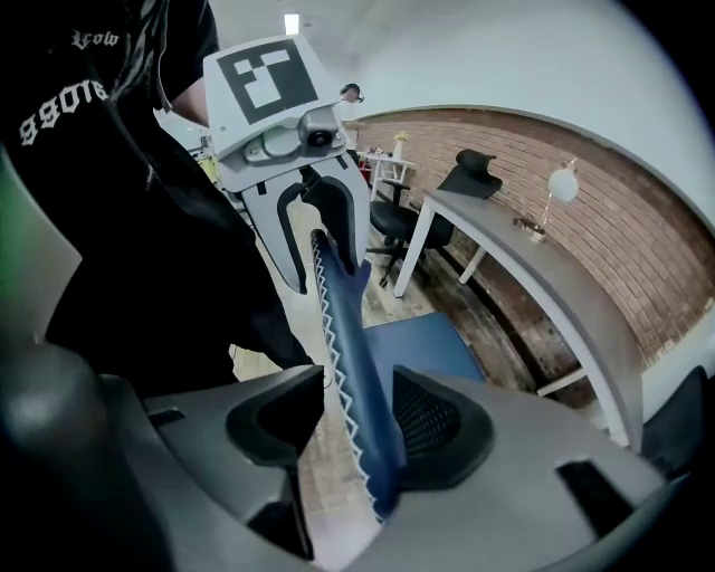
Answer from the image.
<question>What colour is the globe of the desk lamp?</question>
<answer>The globe of the desk lamp is white.</answer>
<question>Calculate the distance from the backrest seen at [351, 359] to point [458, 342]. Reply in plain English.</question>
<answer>roughly 0.60 m</answer>
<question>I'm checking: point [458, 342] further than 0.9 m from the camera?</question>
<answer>no</answer>
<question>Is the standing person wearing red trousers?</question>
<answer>No, the standing person's trousers are black.</answer>
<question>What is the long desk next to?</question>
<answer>The long desk is next to a brick-patterned wall.</answer>
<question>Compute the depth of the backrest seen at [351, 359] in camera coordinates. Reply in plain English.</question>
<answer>About 0.08 m from the camera.</answer>
